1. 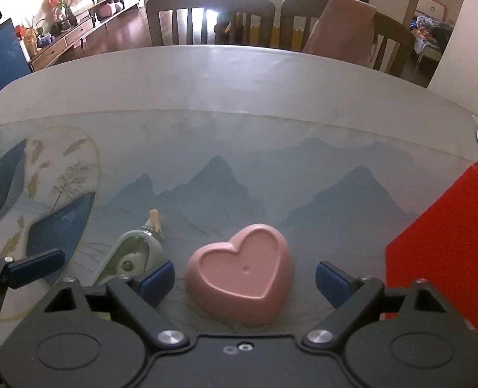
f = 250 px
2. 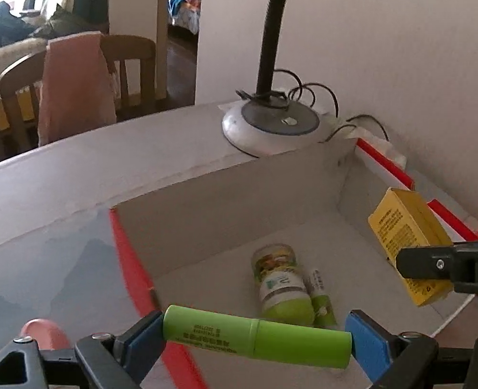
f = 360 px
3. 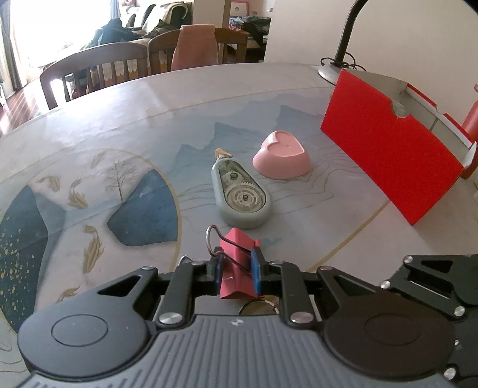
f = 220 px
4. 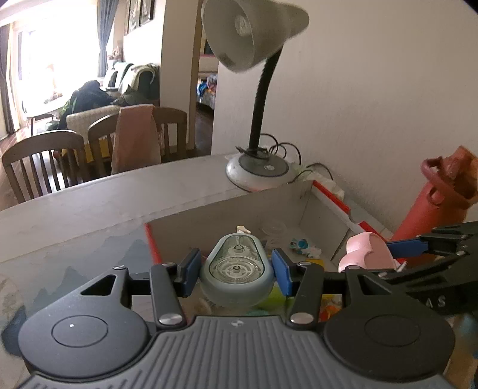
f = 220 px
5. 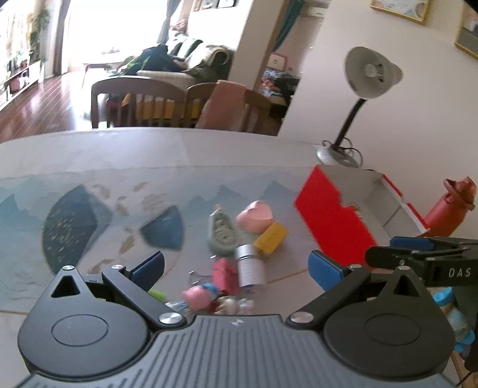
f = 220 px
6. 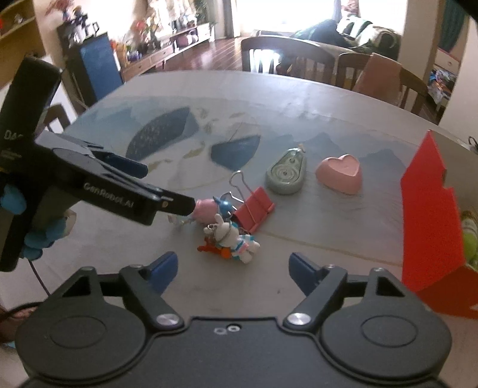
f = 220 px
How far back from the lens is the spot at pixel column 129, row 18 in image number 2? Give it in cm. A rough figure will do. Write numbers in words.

One hundred thirty-eight centimetres

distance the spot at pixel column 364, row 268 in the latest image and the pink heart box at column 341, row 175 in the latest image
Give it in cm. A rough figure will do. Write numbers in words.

Thirteen centimetres

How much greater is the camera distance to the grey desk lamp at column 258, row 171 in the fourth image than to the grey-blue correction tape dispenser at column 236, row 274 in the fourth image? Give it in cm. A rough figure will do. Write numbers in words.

Thirty-six centimetres

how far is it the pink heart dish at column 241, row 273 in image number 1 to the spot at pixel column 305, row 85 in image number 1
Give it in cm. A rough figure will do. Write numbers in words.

Twenty-three centimetres

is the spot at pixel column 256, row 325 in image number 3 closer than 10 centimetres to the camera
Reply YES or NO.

YES

